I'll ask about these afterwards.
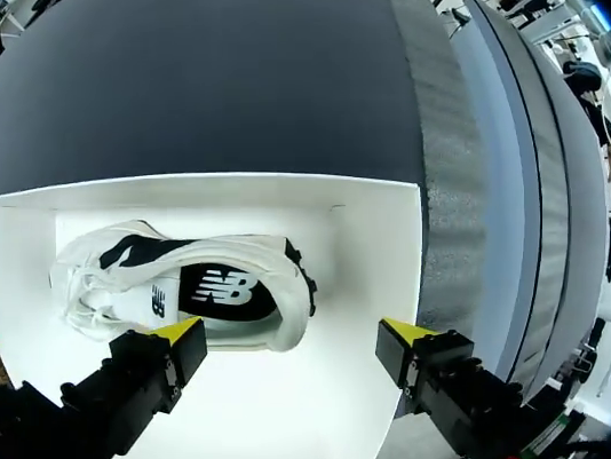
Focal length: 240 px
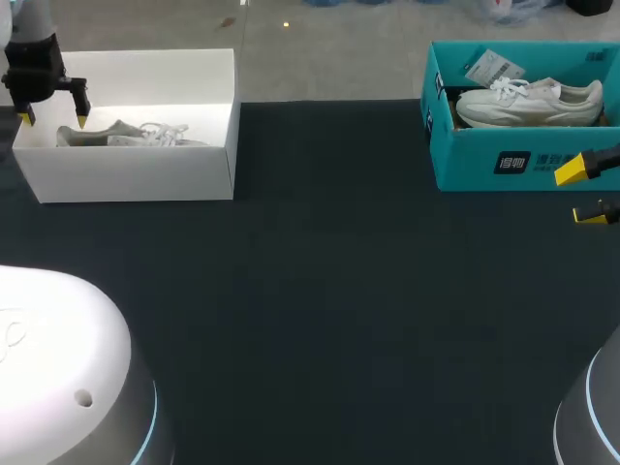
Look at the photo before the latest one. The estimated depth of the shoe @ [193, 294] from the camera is 188 millimeters.
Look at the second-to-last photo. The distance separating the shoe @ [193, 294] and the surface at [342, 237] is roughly 144 millimeters.
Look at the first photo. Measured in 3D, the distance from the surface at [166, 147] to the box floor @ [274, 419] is 353 millimeters.
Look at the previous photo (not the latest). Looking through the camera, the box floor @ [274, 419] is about 238 millimeters away.
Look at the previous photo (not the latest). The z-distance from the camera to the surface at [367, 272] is 168 millimeters.
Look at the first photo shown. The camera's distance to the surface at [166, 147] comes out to 219 millimeters.
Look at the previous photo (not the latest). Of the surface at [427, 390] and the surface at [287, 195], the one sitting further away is the surface at [287, 195].
